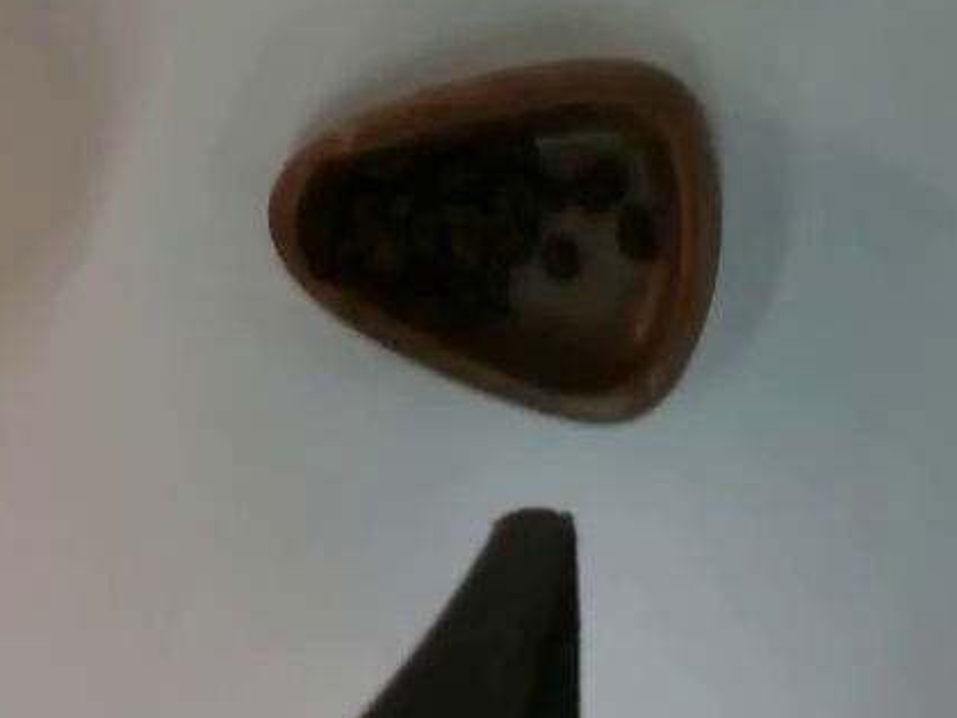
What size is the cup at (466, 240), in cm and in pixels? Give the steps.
True size: about 9.6 cm
Opposite edges: (272, 240), (718, 240)
Size in pixels = 718 - 272 = 446 px
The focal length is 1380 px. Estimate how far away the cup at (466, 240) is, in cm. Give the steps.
Depth = focal length * true size / size in pixels = 1380 * 9.6 / 446 = 29.7 cm
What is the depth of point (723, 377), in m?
0.32
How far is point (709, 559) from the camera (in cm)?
31.8
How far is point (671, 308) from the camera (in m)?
0.30
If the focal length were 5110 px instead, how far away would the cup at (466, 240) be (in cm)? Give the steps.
Depth = focal length * true size / size in pixels = 5110 * 9.6 / 446 = 110.0 cm
